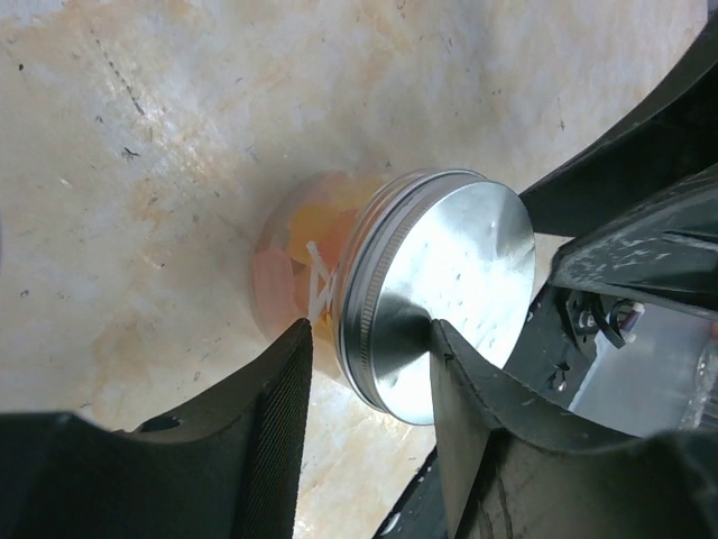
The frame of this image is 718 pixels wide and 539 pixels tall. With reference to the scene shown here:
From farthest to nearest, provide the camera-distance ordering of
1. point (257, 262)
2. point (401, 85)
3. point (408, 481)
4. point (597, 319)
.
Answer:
1. point (597, 319)
2. point (408, 481)
3. point (401, 85)
4. point (257, 262)

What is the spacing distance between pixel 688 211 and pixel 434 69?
4.95 inches

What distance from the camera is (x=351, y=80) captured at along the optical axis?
0.195 metres

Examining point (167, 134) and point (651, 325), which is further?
point (651, 325)

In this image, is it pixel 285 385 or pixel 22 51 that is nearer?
pixel 285 385

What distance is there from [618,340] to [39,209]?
0.387m

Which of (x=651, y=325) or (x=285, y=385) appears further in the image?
(x=651, y=325)

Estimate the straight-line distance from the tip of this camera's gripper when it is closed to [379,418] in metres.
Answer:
0.112

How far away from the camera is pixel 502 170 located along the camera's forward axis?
27.5cm

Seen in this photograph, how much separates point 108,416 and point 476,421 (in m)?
0.127

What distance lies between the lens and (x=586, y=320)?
0.362m

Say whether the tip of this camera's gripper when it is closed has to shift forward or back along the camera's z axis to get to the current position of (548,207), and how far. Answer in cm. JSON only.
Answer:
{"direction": "forward", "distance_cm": 4.0}

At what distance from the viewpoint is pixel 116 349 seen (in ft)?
0.506

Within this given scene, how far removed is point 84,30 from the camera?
0.133 metres

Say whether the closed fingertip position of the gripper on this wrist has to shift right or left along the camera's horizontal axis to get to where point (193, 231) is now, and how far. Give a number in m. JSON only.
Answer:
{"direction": "left", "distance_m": 0.059}

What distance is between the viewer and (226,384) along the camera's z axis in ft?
0.315

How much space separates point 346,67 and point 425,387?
0.126 meters

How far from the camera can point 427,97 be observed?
0.225 metres

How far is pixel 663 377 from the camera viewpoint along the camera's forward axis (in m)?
0.576

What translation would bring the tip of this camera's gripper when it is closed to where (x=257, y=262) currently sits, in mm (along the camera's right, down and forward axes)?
(-41, -22, 31)

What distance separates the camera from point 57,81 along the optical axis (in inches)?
5.16

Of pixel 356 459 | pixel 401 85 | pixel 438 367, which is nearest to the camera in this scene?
pixel 438 367

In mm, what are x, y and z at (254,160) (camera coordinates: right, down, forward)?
(-37, -39, 174)

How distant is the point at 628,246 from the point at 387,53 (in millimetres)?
123

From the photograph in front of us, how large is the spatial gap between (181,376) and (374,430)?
111mm

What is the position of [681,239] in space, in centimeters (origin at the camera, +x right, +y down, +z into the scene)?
(10.6, -1.0, 15.5)

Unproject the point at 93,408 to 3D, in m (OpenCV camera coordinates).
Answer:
(-0.083, 0.044, 0.153)
